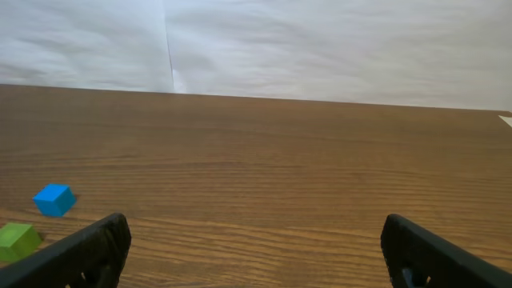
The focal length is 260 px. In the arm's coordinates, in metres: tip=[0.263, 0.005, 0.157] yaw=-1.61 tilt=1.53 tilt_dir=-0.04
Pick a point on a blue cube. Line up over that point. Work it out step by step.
Blue cube: pixel (54, 199)
Where the gripper would land: below the image
Offset right in the image ≈ -0.233 m
Offset up in the image ≈ 0.154 m
Image right, in the arm's axes = (cos(yaw), sin(yaw)) = (cos(-1.61), sin(-1.61)) = (-0.039, -0.999)
Image up, in the arm's axes = (-sin(yaw), cos(yaw)) = (0.999, -0.039)
Move = offset right × image right + offset up × image up = -0.233 × (-0.039, -0.999) + 0.154 × (0.999, -0.039) = (0.163, 0.227) m
New position = tip + move = (0.263, 0.005) + (0.163, 0.227) = (0.426, 0.232) m
Length of the move = √(0.163² + 0.227²) = 0.279 m
Already lined up (within 0.02 m)? 0.279 ≥ 0.02, so no
